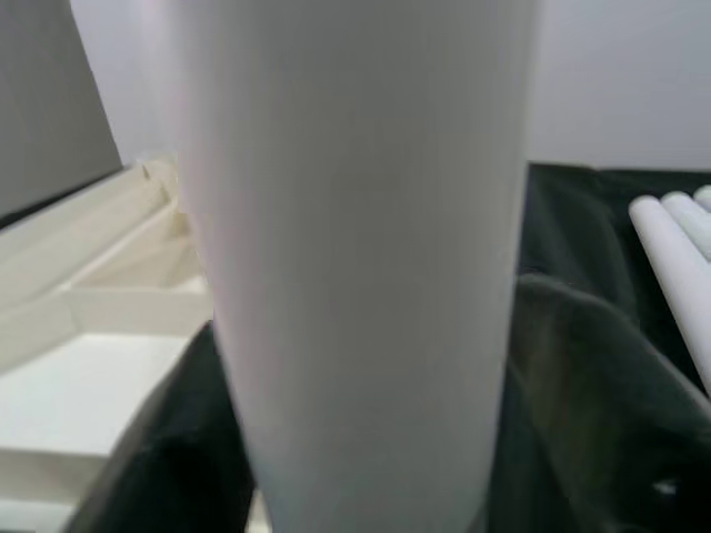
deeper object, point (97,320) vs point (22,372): point (97,320)
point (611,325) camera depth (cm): 6.6
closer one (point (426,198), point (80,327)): point (426,198)
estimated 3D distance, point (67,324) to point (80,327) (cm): 1.0
